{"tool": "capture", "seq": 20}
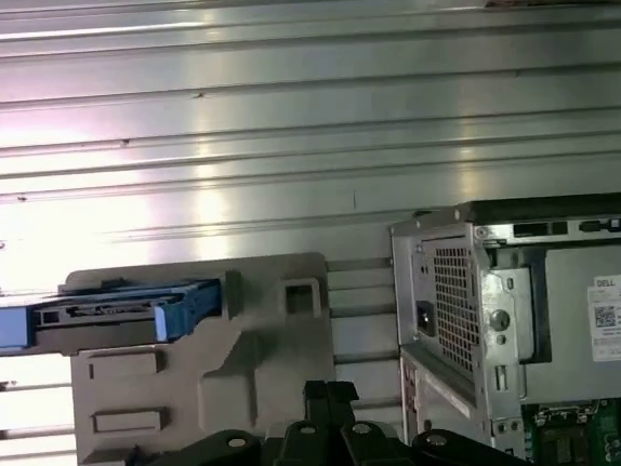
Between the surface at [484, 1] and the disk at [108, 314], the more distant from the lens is the surface at [484, 1].
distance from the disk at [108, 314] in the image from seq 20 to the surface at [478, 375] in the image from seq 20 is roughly 18.2 cm
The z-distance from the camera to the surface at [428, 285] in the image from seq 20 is 31.8 cm.
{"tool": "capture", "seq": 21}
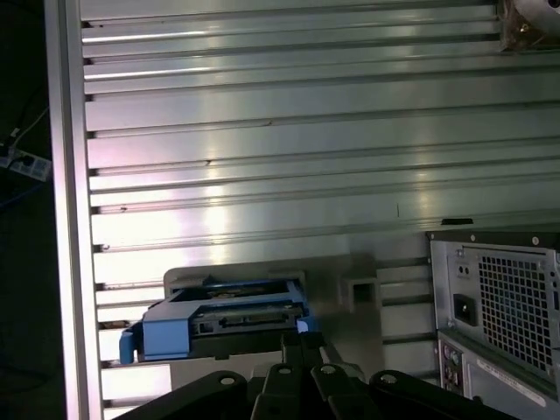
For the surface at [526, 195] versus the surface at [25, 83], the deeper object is the surface at [25, 83].
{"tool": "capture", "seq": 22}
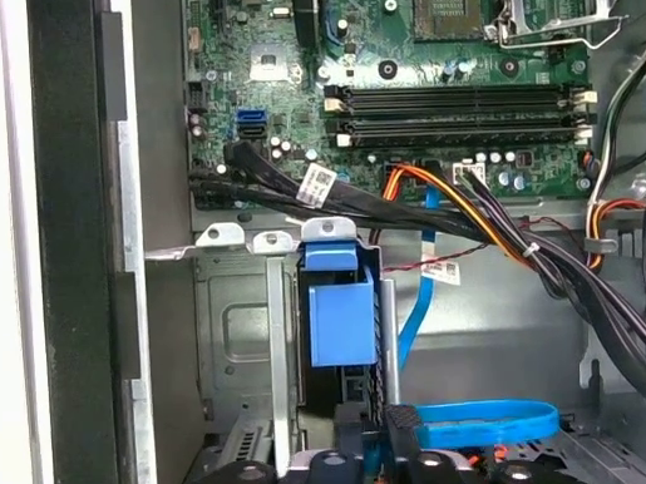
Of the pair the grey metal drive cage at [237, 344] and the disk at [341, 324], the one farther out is the grey metal drive cage.
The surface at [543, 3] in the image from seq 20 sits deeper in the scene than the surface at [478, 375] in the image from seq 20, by 18.4 cm.
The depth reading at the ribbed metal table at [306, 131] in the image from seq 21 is 37.0 cm.
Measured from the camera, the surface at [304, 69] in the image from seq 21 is 37.3 cm away.
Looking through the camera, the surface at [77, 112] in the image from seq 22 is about 14.1 cm away.
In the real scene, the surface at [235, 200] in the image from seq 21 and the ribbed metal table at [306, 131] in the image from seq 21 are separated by 10.5 cm, point to point.
